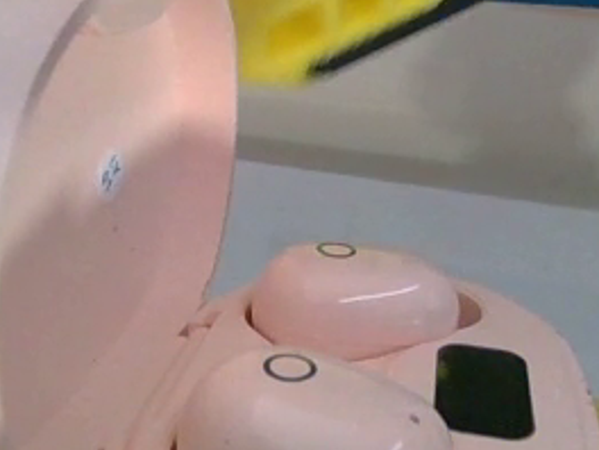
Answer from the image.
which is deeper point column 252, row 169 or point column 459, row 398 point column 252, row 169
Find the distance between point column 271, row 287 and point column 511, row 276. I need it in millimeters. 497
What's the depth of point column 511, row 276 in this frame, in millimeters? 567
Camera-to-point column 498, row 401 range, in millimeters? 75
